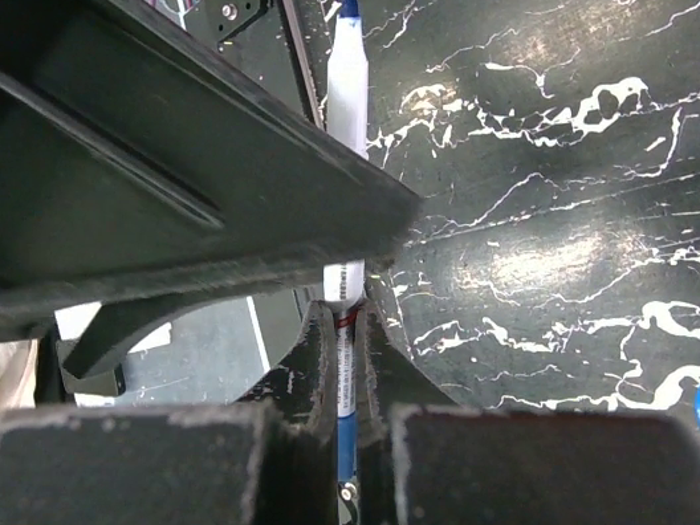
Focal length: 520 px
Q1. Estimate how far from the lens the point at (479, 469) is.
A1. 32 millimeters

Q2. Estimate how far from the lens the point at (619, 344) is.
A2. 317 millimeters

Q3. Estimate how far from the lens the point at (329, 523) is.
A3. 65 millimeters

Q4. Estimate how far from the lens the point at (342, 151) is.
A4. 92 millimeters

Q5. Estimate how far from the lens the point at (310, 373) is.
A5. 93 millimeters

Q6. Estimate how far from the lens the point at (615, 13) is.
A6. 289 millimeters

